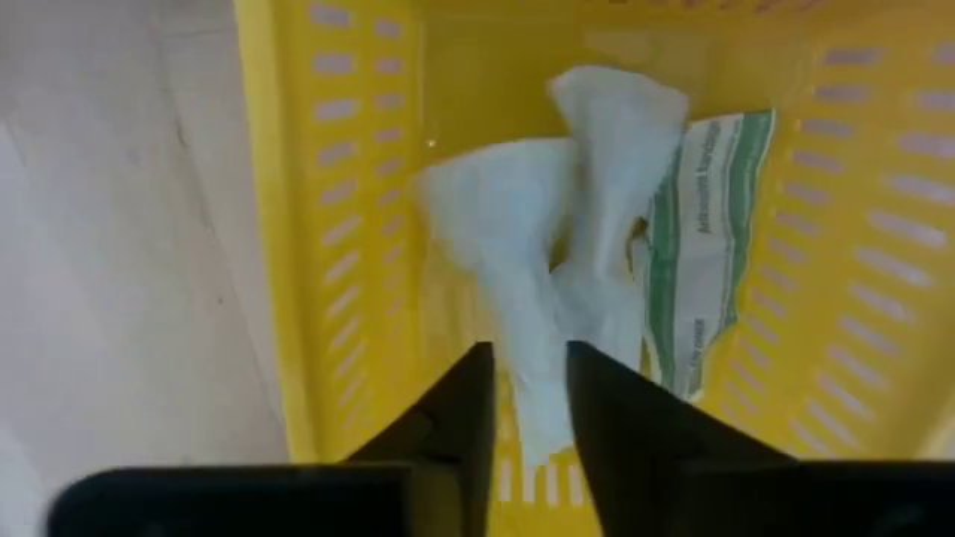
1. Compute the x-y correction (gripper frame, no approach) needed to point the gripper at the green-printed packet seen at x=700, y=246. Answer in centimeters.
4.2 to the right, 2.3 up
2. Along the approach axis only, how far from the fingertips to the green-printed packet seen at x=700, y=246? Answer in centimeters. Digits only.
1.3
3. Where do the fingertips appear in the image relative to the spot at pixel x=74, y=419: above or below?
above
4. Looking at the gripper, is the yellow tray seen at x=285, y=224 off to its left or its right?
left
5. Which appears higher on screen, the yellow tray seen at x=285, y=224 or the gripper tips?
the yellow tray seen at x=285, y=224
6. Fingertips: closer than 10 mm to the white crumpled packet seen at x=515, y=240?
no
